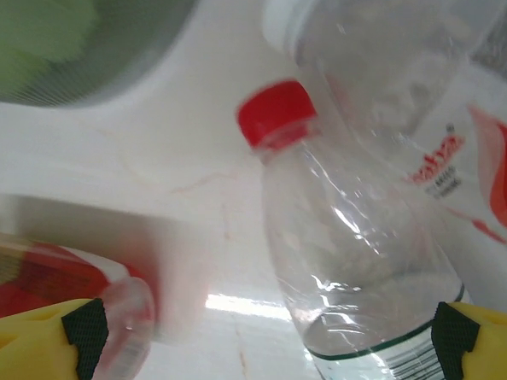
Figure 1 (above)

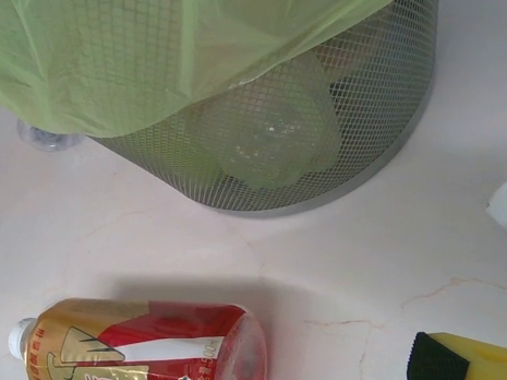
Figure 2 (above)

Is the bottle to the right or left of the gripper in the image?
Left
